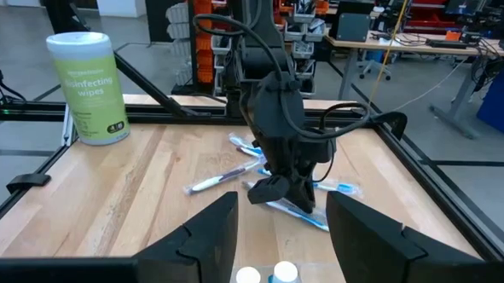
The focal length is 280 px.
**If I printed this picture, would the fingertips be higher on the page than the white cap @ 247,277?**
yes

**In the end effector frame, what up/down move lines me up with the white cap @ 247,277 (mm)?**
down: 144 mm

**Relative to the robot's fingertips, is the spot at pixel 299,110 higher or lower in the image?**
higher

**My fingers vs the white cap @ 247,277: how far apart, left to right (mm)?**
left: 18 mm

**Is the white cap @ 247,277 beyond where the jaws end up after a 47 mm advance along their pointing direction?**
yes

